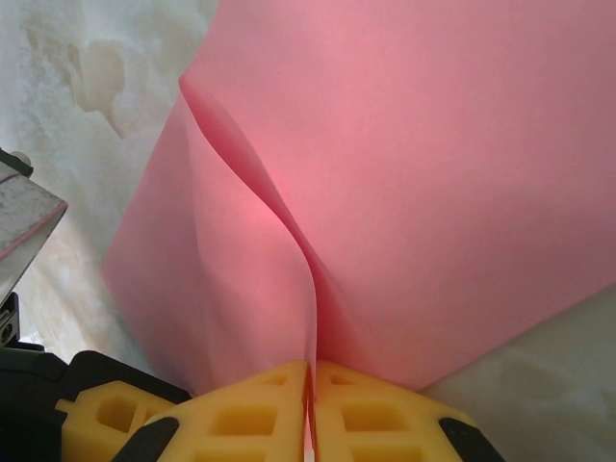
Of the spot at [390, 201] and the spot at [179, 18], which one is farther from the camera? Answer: The spot at [179, 18].
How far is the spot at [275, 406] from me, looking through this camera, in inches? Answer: 2.7 inches.
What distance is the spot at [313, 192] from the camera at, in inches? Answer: 3.2 inches.
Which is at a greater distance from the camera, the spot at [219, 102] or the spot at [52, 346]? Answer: The spot at [52, 346].
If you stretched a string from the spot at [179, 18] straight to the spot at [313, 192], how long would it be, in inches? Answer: 2.4 inches.
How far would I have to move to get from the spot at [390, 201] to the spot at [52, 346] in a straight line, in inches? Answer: 8.4 inches.
